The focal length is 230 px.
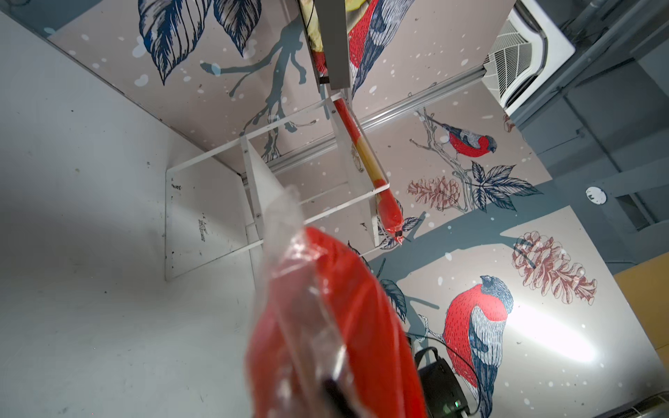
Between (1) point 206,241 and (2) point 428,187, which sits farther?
(2) point 428,187

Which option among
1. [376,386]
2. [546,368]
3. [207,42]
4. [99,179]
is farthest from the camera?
[546,368]

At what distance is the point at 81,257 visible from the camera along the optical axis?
0.254m

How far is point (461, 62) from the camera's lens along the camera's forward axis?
0.798 m

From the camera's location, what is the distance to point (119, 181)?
13.25 inches

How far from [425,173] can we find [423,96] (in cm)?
27.3

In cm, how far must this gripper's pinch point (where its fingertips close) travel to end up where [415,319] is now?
73.2

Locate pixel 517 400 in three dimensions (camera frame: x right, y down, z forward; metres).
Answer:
(0.514, 0.513, 0.655)

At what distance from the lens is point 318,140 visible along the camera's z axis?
859 millimetres

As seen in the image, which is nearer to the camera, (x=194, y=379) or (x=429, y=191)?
(x=194, y=379)

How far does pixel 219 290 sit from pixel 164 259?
134 mm

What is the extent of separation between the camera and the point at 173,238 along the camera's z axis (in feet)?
1.300

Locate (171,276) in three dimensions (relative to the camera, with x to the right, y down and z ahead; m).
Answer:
(-0.247, 0.104, 0.361)

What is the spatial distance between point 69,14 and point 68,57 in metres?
0.054

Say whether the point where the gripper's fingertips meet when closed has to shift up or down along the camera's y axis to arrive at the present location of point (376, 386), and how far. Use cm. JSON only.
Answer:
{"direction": "down", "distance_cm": 8.9}

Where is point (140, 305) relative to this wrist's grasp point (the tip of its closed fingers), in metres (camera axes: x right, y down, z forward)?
(-0.243, 0.069, 0.204)

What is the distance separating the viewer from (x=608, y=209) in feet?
6.069

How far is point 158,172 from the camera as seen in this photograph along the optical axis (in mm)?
423

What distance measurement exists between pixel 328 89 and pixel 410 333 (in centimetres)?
68.1

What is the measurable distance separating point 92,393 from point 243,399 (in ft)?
0.838

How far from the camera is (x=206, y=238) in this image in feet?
1.597

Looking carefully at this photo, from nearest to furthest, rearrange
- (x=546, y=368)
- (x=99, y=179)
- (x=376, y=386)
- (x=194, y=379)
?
(x=376, y=386) → (x=99, y=179) → (x=194, y=379) → (x=546, y=368)

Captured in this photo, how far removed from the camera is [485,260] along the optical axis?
72.3 centimetres

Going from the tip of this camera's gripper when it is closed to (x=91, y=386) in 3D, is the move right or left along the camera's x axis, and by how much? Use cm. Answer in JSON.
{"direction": "left", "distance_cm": 22.7}

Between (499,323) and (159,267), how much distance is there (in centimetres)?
85.6

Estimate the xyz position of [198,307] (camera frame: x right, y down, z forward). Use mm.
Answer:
(-225, 161, 393)

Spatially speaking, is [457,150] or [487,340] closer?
[487,340]
